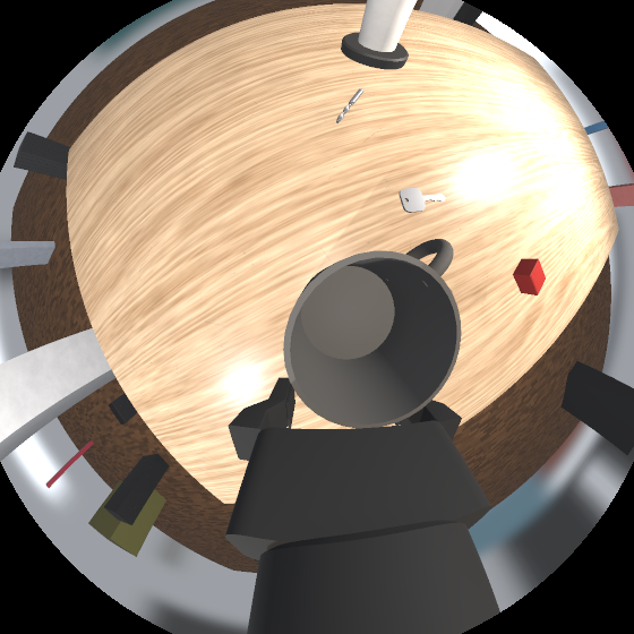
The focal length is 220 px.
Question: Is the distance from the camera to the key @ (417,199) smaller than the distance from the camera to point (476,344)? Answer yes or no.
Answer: Yes

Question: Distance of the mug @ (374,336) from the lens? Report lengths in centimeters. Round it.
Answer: 19 cm

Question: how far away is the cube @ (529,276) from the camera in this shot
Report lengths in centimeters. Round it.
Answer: 16 cm

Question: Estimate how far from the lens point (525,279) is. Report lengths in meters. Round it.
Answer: 0.17 m

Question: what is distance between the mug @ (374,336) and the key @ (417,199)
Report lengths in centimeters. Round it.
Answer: 14 cm

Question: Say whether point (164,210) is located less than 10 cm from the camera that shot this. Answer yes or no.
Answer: No

